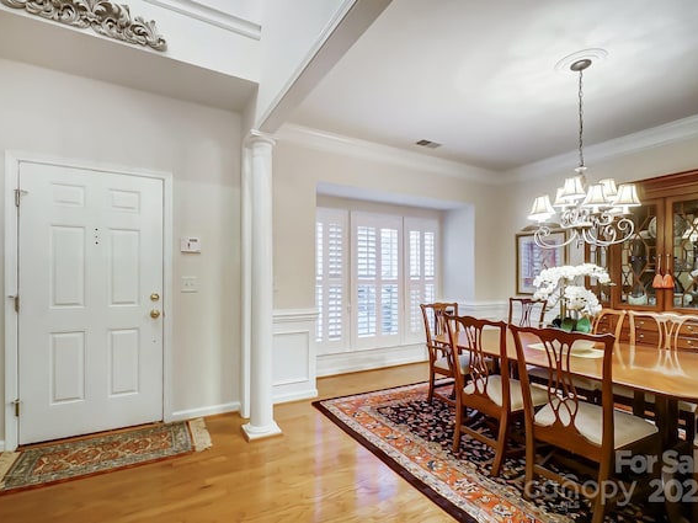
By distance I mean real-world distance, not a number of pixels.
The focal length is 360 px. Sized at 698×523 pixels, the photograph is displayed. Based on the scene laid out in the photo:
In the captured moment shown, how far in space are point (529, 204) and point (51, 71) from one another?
17.3ft

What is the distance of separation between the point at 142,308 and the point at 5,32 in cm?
201

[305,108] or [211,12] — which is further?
[305,108]

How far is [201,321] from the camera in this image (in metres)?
3.14

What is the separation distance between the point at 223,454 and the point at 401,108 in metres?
3.17

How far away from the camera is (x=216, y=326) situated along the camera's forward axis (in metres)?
3.20

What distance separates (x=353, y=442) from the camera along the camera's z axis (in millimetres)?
2690

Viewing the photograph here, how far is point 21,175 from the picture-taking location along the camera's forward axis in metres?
2.56

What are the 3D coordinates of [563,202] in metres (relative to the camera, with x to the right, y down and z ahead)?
(1.63, -0.45, 2.74)

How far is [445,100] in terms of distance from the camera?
123 inches

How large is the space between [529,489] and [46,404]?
3289 mm

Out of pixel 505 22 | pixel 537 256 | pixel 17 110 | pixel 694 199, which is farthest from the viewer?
pixel 537 256

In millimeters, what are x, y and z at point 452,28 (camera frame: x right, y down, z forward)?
(638, -1437, 2223)

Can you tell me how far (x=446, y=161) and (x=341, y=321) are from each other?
2.53 meters

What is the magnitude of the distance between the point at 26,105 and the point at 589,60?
3997 mm

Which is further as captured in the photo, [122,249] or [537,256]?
[537,256]

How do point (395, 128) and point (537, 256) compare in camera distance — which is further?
point (537, 256)

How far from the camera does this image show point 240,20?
274cm

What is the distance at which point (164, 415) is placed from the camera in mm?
2988

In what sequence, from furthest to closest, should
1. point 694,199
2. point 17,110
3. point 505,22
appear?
1. point 694,199
2. point 17,110
3. point 505,22

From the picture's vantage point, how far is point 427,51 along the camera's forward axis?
2448 millimetres

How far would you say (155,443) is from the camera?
2.64 m

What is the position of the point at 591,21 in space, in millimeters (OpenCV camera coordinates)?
(1439, -1425, 2139)
